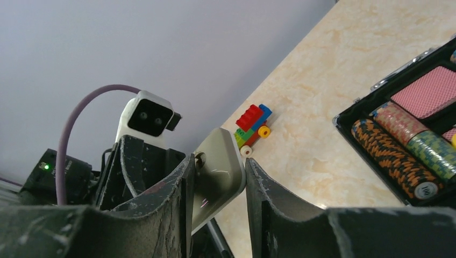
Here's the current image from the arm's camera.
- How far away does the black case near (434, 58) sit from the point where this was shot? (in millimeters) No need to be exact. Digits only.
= 386
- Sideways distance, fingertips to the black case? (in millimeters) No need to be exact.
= 352 right
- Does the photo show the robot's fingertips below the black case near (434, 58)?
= yes
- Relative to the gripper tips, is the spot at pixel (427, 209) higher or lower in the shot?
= lower
